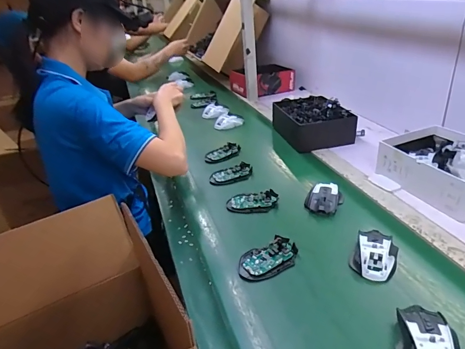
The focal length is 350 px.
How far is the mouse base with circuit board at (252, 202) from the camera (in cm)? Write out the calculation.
Opposite edges: (226, 207), (279, 198)
Actual size: about 12.2 cm
Size in pixels = sqrt((279 - 226)^2 + (207 - 198)^2) = 54 px
Depth = focal length * actual size / size in pixels = 350 * 12.2 / 54 = 79.1 cm
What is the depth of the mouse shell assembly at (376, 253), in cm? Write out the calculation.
Opposite edges: (374, 229), (374, 281)
Actual size: about 9.0 cm
Size in pixels = 281 - 229 = 52 px
Depth = focal length * actual size / size in pixels = 350 * 9.0 / 52 = 60.6 cm
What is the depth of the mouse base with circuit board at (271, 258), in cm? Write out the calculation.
Opposite edges: (239, 276), (295, 244)
Actual size: about 11.7 cm
Size in pixels = sqrt((295 - 239)^2 + (276 - 244)^2) = 64 px
Depth = focal length * actual size / size in pixels = 350 * 11.7 / 64 = 64.0 cm
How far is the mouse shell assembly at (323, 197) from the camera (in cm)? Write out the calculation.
Opposite edges: (304, 200), (343, 200)
Actual size: about 8.5 cm
Size in pixels = 343 - 304 = 39 px
Depth = focal length * actual size / size in pixels = 350 * 8.5 / 39 = 76.3 cm
